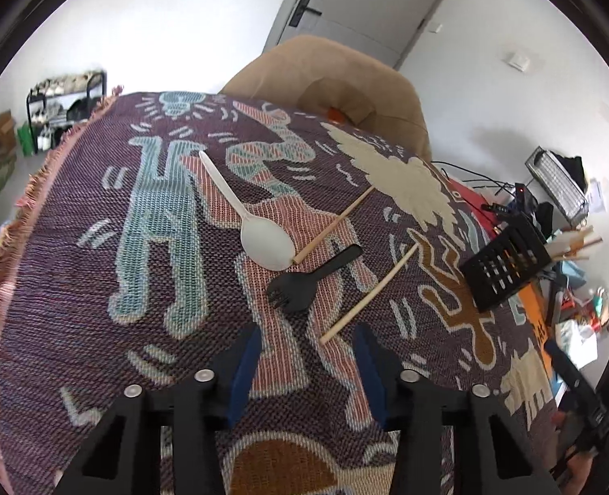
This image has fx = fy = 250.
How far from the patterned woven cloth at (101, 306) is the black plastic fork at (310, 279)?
about 15.3 cm
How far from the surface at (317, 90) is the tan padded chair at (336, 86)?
about 5.5 cm
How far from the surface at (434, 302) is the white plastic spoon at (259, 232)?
about 18.9 cm
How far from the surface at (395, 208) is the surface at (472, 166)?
about 91.0 cm
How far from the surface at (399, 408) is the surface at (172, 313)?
about 13.7 cm
